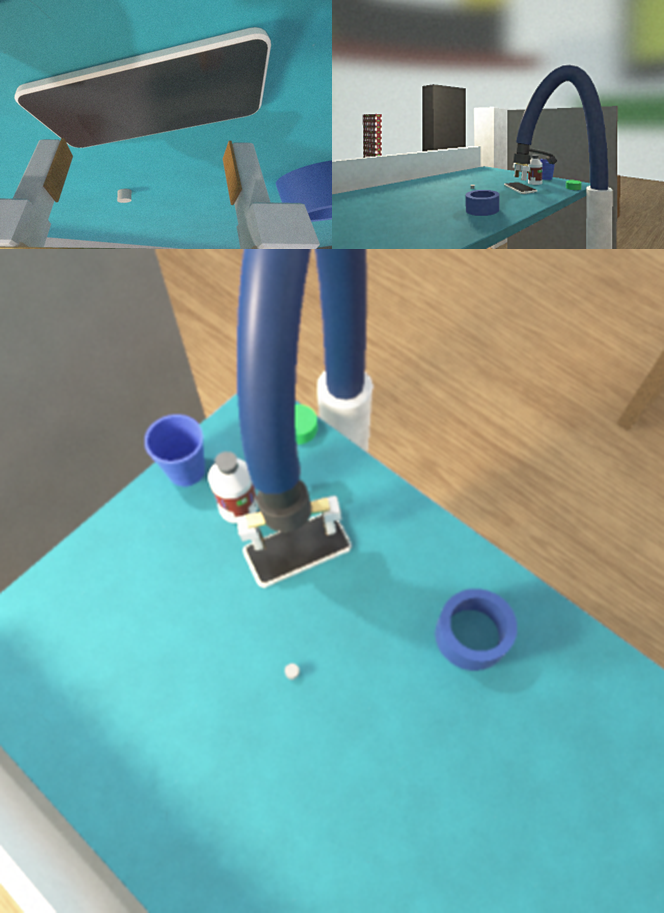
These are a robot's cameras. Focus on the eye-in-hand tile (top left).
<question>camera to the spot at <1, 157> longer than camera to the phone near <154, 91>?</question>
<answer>Yes</answer>
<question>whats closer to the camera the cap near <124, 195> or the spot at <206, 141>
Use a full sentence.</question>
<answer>Between the cap near <124, 195> and the spot at <206, 141>, the lens is nearest to the spot at <206, 141>.</answer>
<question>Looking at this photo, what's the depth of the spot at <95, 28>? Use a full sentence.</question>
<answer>The spot at <95, 28> appears at a camera distance of 11.4 cm.</answer>
